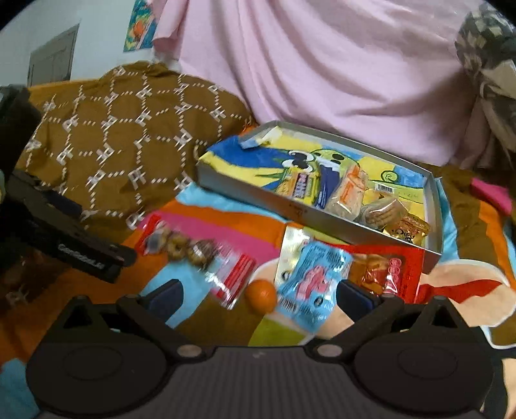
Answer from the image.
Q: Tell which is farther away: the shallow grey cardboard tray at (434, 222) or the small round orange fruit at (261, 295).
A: The shallow grey cardboard tray.
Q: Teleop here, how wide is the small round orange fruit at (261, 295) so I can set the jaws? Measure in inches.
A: It measures about 1.2 inches.
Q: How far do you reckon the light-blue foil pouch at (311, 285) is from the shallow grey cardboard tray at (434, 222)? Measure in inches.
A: Close to 8.3 inches.
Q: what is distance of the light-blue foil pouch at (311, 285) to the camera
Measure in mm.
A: About 235 millimetres from the camera.
